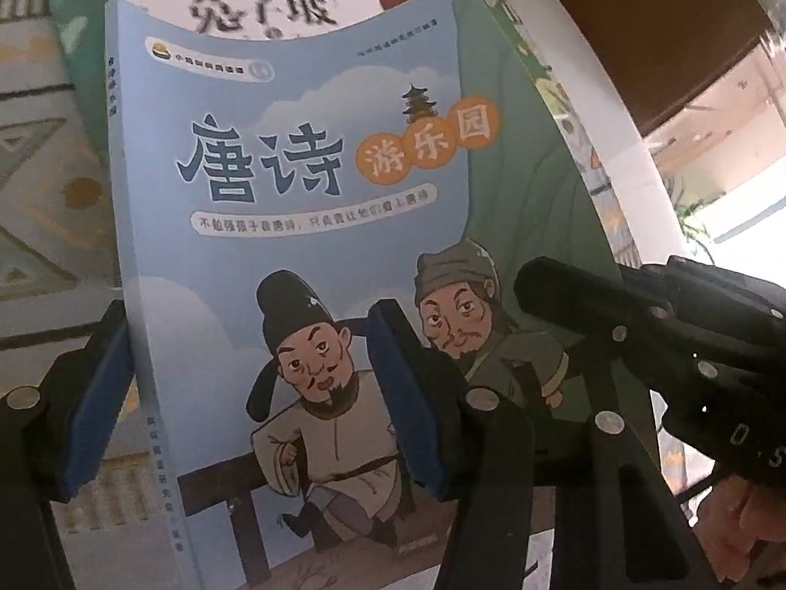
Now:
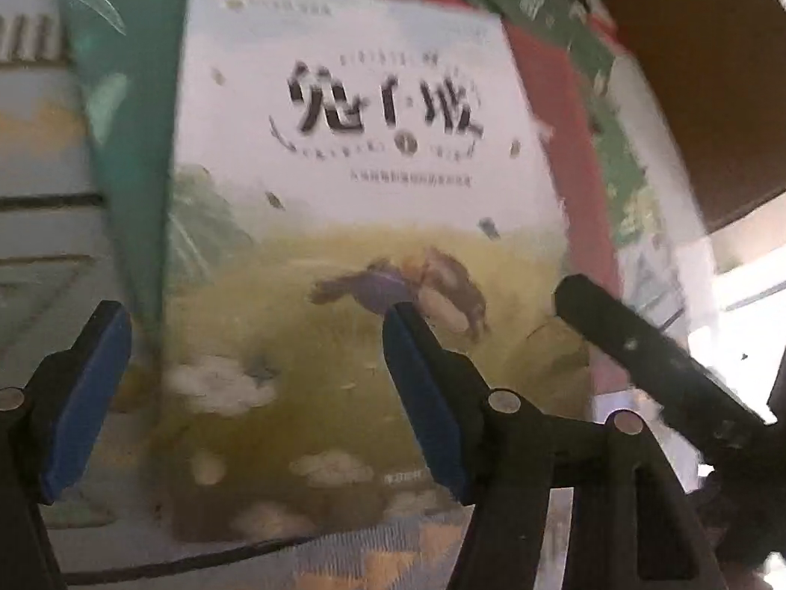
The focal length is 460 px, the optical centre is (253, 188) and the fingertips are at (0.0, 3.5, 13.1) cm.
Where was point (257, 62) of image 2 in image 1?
out of view
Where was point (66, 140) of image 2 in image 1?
[48, 55]
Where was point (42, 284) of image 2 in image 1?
[34, 135]
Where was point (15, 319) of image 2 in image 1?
[17, 158]
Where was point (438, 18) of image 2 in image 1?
out of view
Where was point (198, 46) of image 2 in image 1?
out of view
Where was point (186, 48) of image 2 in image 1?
out of view
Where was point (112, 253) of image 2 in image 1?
[79, 115]
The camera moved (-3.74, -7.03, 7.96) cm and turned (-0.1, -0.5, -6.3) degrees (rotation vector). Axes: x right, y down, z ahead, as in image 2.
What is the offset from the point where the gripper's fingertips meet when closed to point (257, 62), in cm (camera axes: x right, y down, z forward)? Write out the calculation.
Match in image 1: out of view, so can't triangulate
Depth by eye ≈ 18.2 cm
Right of the camera = (x − centre x) × depth / focal length = (257 − 253) × 18.2 / 460 = 0.2 cm
Down from the camera = (y − centre y) × depth / focal length = (62 − 188) × 18.2 / 460 = -5.0 cm
From the fingertips = (right, down, depth) − fingertips = (0.2, -5.0, 18.2) − (0.0, 3.5, 13.1) = (0.2, -8.5, 5.1) cm
Between the fingers? no
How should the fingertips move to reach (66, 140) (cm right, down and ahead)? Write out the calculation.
Match in image 1: (48, 55)
Lens distortion: too large to triangulate
Depth by eye ≈ 15.9 cm
Right of the camera ≈ -6.9 cm
Down from the camera ≈ -1.8 cm
From the fingertips = (right, down, depth) − fingertips = (-6.9, -1.8, 15.9) − (0.0, 3.5, 13.1) = (-6.9, -5.3, 2.8) cm
Between the fingers? no
